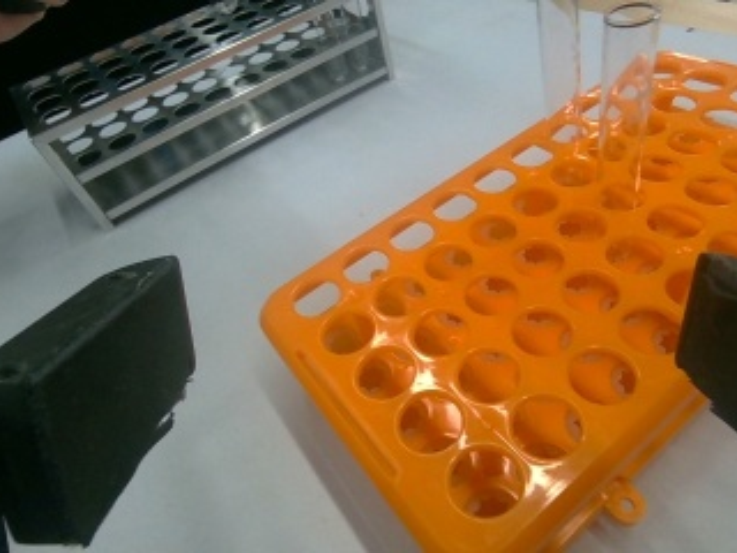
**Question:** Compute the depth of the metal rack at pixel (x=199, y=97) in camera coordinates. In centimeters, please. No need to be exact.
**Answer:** The camera is 35 centimeters from the metal rack at pixel (x=199, y=97).

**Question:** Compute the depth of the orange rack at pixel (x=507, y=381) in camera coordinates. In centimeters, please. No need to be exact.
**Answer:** The camera is 15 centimeters from the orange rack at pixel (x=507, y=381).

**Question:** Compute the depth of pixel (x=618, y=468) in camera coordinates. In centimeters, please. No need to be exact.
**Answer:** The camera is 13 centimeters from pixel (x=618, y=468).

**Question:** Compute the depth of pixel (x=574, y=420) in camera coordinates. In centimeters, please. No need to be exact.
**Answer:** The camera is 13 centimeters from pixel (x=574, y=420).

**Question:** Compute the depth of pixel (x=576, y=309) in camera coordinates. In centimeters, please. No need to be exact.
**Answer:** The camera is 16 centimeters from pixel (x=576, y=309).

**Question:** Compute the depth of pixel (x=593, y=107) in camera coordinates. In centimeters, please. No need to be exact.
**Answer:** The camera is 23 centimeters from pixel (x=593, y=107).

